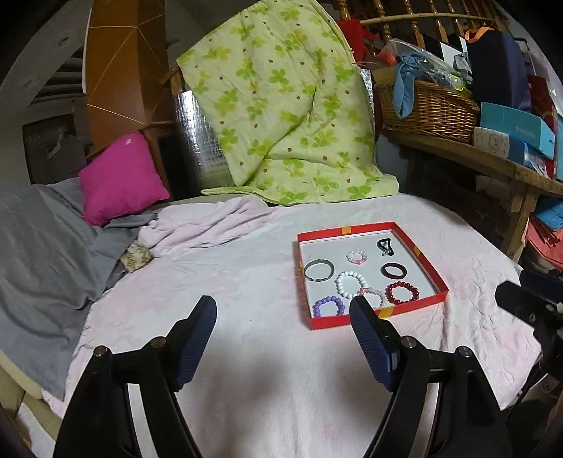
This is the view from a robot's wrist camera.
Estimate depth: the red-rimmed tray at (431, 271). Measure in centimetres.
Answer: Maybe 35.8 centimetres.
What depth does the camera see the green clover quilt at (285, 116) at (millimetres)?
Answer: The green clover quilt at (285, 116) sits about 850 millimetres away.
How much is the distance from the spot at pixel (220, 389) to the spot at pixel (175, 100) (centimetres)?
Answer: approx 121.3 centimetres
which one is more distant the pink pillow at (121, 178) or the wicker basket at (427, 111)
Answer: It would be the pink pillow.
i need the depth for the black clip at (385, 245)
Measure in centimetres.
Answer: Close to 48.2 centimetres.
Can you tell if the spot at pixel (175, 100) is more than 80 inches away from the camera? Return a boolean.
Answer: false
